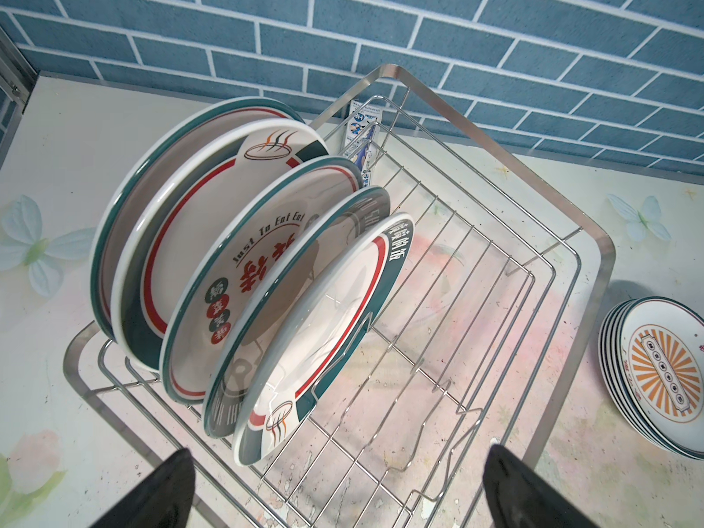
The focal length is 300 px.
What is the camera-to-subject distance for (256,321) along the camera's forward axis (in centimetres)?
13.7

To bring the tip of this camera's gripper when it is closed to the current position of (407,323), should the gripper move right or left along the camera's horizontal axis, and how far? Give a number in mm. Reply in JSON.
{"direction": "right", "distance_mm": 71}

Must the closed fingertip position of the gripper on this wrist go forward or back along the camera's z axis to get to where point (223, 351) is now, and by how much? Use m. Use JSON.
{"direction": "forward", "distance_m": 0.041}

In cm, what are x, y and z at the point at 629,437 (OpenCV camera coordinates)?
(34.8, 20.3, 37.3)

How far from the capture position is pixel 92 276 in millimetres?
144

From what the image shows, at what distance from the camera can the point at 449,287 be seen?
1.281 feet

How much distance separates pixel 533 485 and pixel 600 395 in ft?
1.45

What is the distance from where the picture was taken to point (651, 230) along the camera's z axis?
1.700ft

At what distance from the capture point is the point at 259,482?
0.27 m

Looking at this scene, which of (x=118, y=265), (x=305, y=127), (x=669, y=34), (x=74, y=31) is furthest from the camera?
(x=669, y=34)

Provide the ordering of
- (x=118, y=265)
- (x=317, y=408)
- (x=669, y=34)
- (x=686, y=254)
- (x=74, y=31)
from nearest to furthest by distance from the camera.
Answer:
(x=118, y=265) → (x=317, y=408) → (x=74, y=31) → (x=669, y=34) → (x=686, y=254)

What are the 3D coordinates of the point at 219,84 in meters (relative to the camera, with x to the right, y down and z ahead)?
(-0.187, -0.233, 0.426)

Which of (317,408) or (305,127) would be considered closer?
(305,127)

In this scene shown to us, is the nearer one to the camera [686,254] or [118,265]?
[118,265]

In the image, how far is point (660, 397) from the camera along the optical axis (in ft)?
1.21

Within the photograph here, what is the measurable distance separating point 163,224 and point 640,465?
559mm

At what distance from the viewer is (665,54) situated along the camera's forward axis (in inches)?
16.18

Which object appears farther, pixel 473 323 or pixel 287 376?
pixel 473 323

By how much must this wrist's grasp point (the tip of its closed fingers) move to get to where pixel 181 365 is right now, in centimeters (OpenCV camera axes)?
(-9.3, -0.3, 7.2)

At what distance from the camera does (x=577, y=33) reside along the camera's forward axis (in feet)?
1.26

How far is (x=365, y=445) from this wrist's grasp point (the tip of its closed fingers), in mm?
243

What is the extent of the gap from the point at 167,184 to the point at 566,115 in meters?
0.57

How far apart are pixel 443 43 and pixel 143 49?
37.3cm

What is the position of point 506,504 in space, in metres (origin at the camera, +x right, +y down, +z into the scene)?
(0.037, 0.053, 0.068)

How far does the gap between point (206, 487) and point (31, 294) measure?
0.25 metres

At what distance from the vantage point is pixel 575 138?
1.742 feet

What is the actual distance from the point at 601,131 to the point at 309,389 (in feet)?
1.95
